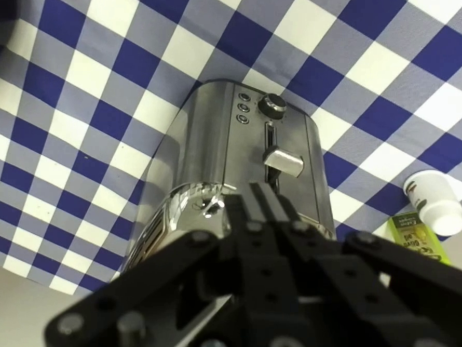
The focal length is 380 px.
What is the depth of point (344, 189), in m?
0.473
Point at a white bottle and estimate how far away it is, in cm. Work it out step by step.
Position in the image: (433, 200)
Edge pixels: (420, 171), (452, 235)
Apparent size = √((452 - 420)² + (235 - 171)²) = 72 px
Physical size ≈ 7.7 cm
Depth = focal length · physical size / apparent size = 380 · 7.7 / 72 = 40.6 cm
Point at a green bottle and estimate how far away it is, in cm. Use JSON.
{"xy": [416, 235], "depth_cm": 45.2}
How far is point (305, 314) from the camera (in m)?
0.085
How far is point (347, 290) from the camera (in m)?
0.092
